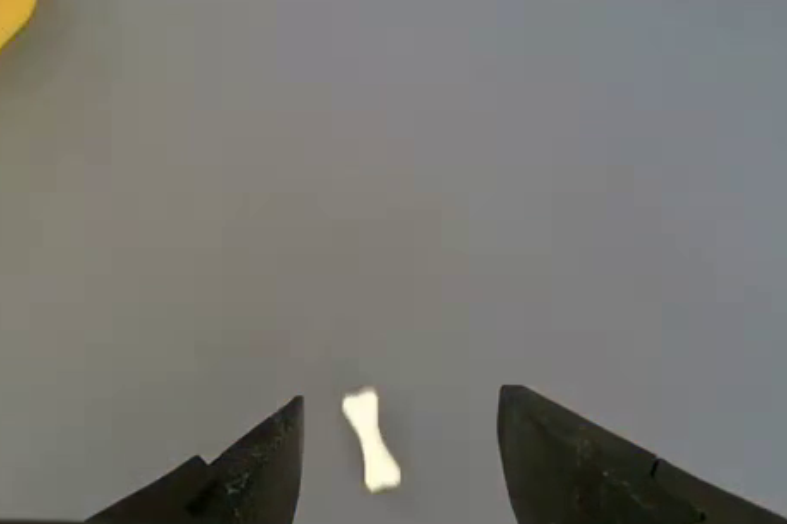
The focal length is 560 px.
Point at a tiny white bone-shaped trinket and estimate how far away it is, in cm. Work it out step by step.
Pixel: (368, 440)
Endpoints: (357, 392), (386, 490)
Apparent span = sqrt((386 - 357)**2 + (490 - 392)**2) = 102 px
Physical span ~ 2.7 cm
Depth = focal length * physical span / apparent span = 560 * 2.7 / 102 = 14.8 cm
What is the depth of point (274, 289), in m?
0.15
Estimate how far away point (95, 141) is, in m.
0.15
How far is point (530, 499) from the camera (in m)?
0.09
